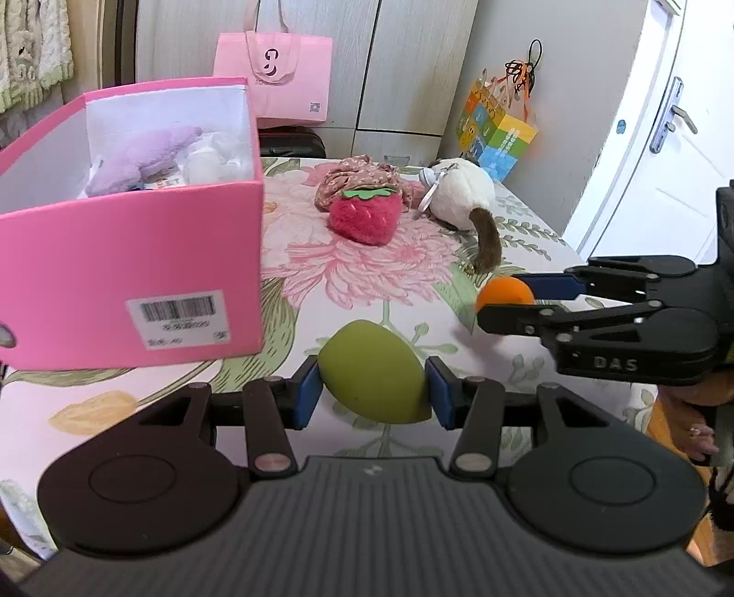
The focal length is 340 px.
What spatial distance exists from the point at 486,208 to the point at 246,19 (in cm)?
86.5

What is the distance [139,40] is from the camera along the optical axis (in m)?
0.580

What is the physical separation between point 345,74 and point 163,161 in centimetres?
82.9

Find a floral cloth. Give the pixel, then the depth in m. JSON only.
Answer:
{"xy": [358, 175], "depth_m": 0.310}

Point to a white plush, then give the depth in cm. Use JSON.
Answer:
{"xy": [464, 198], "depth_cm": 30.6}

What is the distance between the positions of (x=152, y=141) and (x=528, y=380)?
0.377 m

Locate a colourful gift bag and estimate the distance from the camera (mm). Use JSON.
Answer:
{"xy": [498, 136], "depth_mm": 741}

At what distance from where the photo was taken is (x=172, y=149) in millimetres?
259

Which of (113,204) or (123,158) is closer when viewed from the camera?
(113,204)

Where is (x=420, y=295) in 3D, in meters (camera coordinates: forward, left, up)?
(0.261, -0.038, -0.008)

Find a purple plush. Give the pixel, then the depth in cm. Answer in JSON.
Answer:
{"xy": [138, 159], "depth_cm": 24.3}

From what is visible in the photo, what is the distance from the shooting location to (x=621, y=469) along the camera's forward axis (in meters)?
0.048

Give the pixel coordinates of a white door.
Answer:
[665, 138]

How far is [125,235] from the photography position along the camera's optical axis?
0.110 meters

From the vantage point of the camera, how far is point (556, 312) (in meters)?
0.160

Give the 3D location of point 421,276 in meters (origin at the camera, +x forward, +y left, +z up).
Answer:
(0.279, -0.041, 0.007)

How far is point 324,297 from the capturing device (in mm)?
240

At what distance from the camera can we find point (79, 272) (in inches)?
4.31

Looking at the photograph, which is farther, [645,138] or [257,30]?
[257,30]

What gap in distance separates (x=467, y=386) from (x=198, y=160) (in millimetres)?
282

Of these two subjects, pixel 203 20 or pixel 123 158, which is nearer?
pixel 123 158

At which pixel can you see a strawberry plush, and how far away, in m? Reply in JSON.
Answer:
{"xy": [365, 219], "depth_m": 0.282}

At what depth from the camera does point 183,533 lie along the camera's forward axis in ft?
0.123
